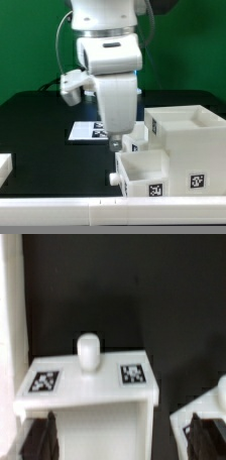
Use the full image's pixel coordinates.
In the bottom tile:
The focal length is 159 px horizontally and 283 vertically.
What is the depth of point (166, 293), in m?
0.158
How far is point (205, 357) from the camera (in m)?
0.177
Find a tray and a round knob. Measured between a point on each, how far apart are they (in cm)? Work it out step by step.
Tray: at (91, 401), depth ≈ 12.6 cm
Round knob: at (89, 350), depth ≈ 13.3 cm
Gap in the image plane ≈ 2.2 cm
Depth gap = 13.3 − 12.6 = 0.7 cm
Straight-line distance = √(gap in the image plane² + depth gap²) = √(2.2² + 0.7²) = 2.3 cm
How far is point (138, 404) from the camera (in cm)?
17.7
